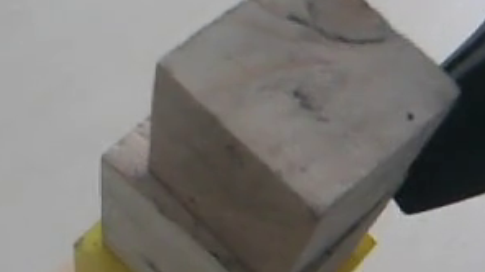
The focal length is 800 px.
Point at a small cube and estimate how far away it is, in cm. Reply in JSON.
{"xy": [295, 112], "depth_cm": 14.0}
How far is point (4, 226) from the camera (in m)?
0.353
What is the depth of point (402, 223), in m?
0.404
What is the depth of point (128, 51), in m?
0.406
